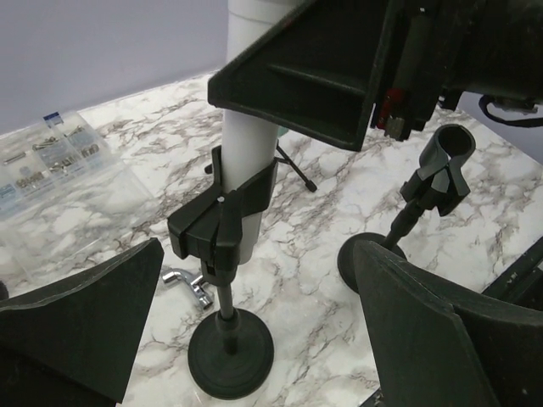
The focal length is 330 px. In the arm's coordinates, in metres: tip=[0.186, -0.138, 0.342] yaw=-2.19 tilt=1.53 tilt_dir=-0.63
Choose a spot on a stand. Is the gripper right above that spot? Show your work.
Stand: pixel (438, 184)
Spot straight below the gripper: (245, 380)
Gap right in the picture ≈ 0.175 m
Gap up in the picture ≈ 0.136 m
Picture right, in the arm's axes = (cos(yaw), sin(yaw)) = (cos(-2.19), sin(-2.19)) = (-0.580, -0.814)
Picture up, in the arm's axes = (-sin(yaw), cos(yaw)) = (0.814, -0.580)
Move = gap right × picture right + gap up × picture up = 0.175 × (-0.580, -0.814) + 0.136 × (0.814, -0.580) = (0.009, -0.221) m
Target = tip + move = (0.186, -0.138) + (0.009, -0.221) = (0.195, -0.359) m
Length of the move = √(0.009² + (-0.221)²) = 0.221 m
Lined up (within 0.02 m)? 0.221 ≥ 0.02, so no
